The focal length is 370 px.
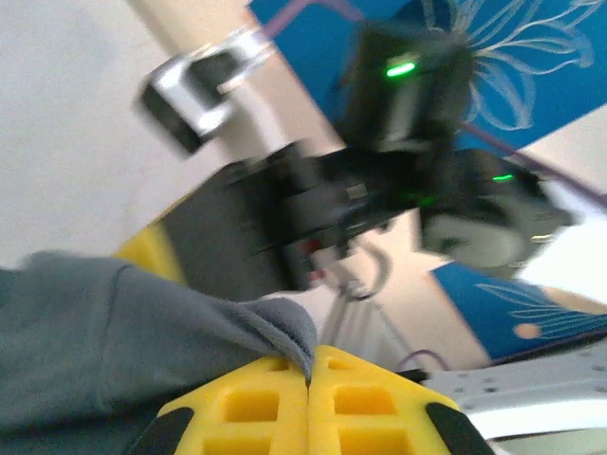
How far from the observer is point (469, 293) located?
0.665m

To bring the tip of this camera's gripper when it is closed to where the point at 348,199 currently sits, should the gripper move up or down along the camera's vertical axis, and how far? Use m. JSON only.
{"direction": "up", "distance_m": 0.050}

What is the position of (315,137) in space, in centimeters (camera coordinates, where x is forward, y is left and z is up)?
(62.8, -1.9, 15.0)

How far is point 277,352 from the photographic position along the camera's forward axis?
8.3 cm

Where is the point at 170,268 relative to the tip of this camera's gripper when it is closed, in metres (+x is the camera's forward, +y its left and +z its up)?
(0.058, 0.056, 0.018)

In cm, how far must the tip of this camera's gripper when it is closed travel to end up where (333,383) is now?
2.3

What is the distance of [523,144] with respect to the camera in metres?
0.540

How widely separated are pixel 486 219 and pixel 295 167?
114 millimetres

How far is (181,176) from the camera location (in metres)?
0.473

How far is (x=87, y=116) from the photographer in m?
0.401

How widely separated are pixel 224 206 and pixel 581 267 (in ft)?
0.725

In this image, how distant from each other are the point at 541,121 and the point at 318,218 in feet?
1.652

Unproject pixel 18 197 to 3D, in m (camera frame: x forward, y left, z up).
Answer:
(0.309, 0.239, 0.025)

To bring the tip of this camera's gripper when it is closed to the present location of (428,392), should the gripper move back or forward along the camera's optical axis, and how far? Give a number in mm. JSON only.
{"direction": "back", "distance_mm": 26}

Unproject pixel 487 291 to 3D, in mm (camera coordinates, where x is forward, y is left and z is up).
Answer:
(654, -325, -114)

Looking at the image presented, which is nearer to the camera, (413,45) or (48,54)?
(413,45)

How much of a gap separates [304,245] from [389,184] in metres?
0.083

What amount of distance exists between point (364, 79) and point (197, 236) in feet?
0.391

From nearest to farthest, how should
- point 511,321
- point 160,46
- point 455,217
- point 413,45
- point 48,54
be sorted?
point 413,45 → point 455,217 → point 48,54 → point 160,46 → point 511,321

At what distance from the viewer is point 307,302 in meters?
0.560

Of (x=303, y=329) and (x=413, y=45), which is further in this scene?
(x=413, y=45)

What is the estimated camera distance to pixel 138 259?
15.2 centimetres

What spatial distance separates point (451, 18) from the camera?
1.640ft

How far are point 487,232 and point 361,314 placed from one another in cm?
48.8

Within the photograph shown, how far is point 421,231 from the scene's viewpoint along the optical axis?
8.95 inches

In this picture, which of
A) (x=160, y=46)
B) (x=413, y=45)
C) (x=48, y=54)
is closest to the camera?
(x=413, y=45)

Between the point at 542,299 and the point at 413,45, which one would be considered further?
the point at 542,299
